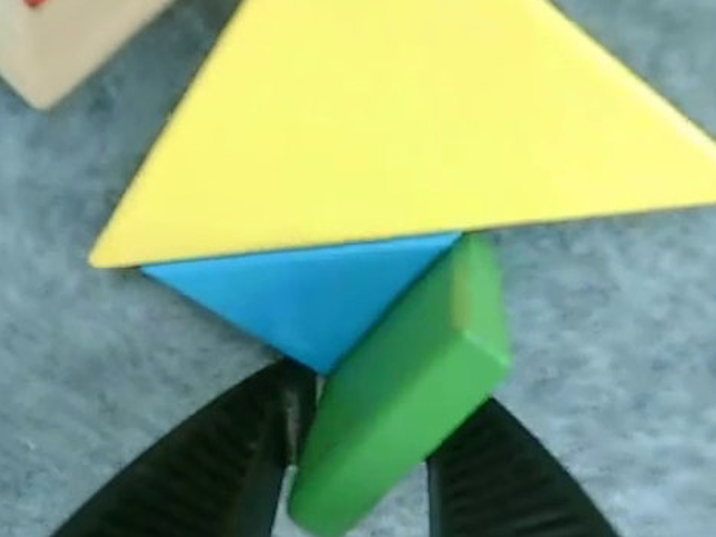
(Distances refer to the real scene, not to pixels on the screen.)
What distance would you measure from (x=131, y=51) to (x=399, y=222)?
0.044 m

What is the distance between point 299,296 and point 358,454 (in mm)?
25

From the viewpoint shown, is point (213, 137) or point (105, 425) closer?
point (213, 137)

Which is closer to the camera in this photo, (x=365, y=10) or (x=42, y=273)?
(x=365, y=10)

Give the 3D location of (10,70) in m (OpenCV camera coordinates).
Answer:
(-0.045, -0.026, 0.090)

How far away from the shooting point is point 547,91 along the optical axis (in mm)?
85

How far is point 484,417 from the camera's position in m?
0.105

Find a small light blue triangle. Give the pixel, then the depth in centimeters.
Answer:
(299, 297), 10.5 centimeters

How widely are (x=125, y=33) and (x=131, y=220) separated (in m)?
0.027

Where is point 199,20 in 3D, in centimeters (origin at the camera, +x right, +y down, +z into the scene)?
(-2.1, -3.3, 9.3)

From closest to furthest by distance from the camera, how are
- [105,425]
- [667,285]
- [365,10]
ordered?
[365,10]
[667,285]
[105,425]

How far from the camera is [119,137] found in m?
0.102

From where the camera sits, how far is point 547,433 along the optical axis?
0.403 feet

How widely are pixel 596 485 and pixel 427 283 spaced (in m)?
0.059

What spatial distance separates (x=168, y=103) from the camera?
0.323 ft

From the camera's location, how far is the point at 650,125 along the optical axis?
0.282 ft

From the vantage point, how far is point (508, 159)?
90 millimetres

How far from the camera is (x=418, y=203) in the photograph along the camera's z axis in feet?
0.311
